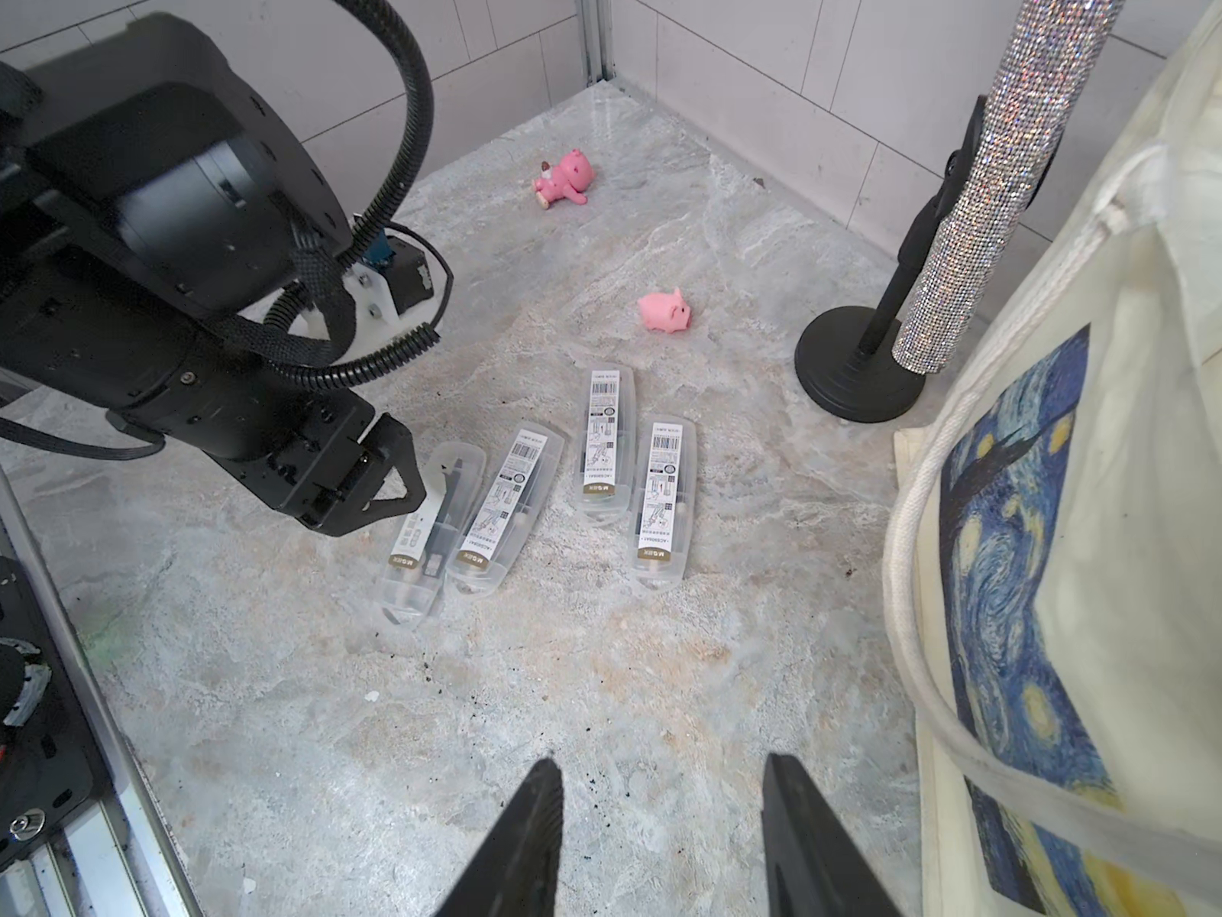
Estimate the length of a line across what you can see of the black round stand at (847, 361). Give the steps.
Physical span: about 11.2 cm
Edge pixels: (815, 318), (891, 419)
Span in the image = sqrt((891 - 815)^2 + (419 - 318)^2) = 126 px
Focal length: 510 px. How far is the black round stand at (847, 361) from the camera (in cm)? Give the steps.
Distance = focal length * physical span / span in the image = 510 * 11.2 / 126 = 45.3 cm
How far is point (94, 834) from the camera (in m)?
0.313
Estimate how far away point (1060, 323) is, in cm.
23.6
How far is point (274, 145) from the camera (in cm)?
19.0
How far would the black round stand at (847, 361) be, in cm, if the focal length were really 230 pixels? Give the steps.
Distance = focal length * physical span / span in the image = 230 * 11.2 / 126 = 20.4 cm
